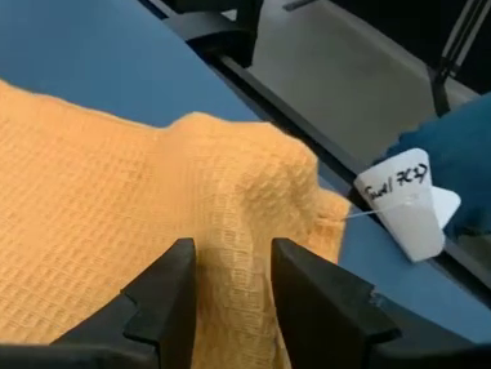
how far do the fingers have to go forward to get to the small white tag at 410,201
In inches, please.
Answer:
0.8 inches
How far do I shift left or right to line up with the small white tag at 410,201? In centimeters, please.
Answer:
right: 5.4 centimeters
